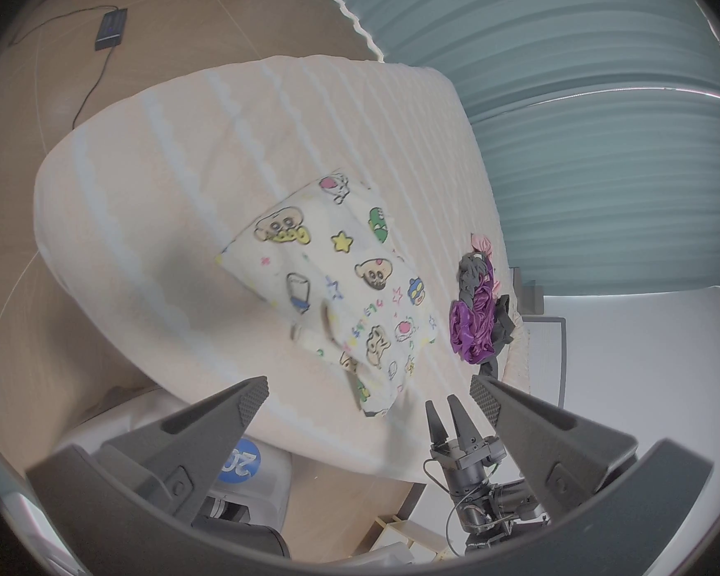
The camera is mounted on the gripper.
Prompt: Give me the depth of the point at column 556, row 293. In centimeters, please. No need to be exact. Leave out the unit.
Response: 166

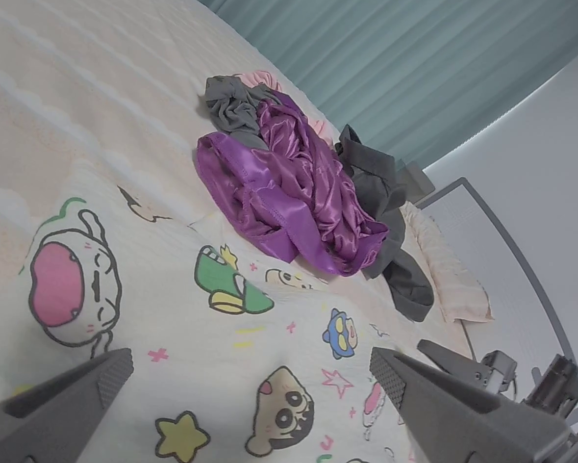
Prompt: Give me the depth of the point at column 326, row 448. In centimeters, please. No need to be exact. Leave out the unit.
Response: 11

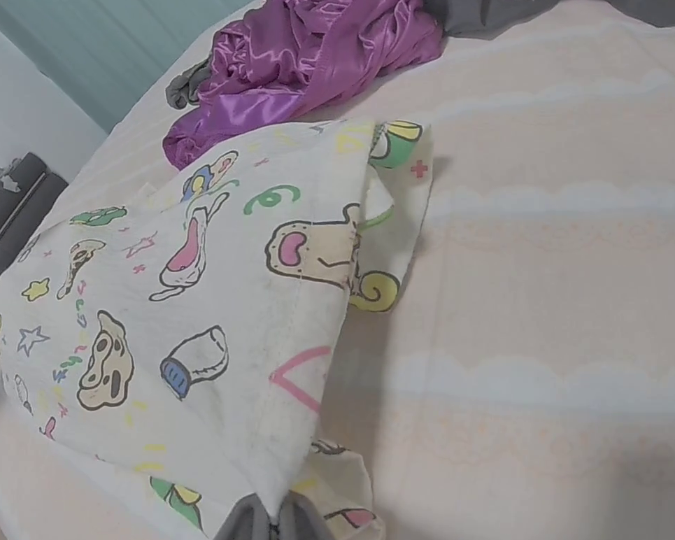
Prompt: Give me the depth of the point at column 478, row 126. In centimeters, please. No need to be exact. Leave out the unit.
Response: 18

